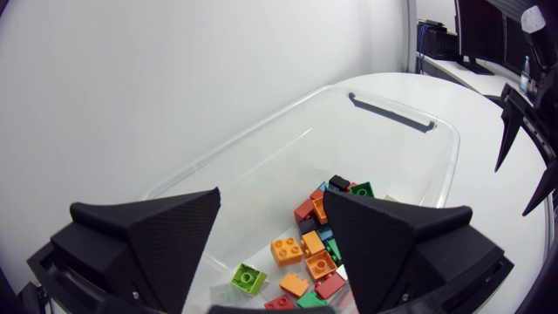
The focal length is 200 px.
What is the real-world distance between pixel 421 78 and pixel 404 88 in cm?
18.9

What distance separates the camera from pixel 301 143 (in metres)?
0.25

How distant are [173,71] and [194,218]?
14.07 inches

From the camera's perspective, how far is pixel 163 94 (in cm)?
34.8

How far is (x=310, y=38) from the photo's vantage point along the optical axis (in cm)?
55.5

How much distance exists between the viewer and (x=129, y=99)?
302 mm

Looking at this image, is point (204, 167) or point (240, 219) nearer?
point (204, 167)

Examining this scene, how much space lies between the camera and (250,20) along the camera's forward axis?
40.9 cm

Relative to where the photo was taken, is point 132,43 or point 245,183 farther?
point 132,43

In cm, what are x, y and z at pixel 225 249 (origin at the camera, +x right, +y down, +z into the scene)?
(-6.0, 14.1, 22.8)

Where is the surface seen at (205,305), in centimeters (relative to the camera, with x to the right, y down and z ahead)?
(-9.3, 23.1, 19.7)

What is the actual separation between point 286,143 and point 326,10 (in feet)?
1.90

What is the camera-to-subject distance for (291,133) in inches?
9.26

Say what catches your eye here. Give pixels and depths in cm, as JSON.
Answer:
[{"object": "black handle", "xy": [390, 113], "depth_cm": 20.7}]

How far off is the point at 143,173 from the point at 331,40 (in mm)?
706

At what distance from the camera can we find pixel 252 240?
0.26 m

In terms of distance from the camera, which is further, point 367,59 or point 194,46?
point 367,59

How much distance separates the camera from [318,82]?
2.131 ft
